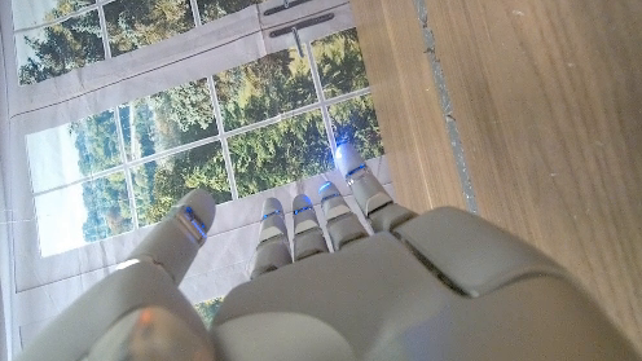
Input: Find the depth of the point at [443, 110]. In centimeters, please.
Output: 27.6 cm
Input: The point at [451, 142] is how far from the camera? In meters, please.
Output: 0.272 m
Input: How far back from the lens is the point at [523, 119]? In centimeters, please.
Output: 17.8 cm
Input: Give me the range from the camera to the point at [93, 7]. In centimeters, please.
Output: 57.6 cm
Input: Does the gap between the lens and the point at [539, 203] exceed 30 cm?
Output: no
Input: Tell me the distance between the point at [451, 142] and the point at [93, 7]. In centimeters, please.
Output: 72.9 cm
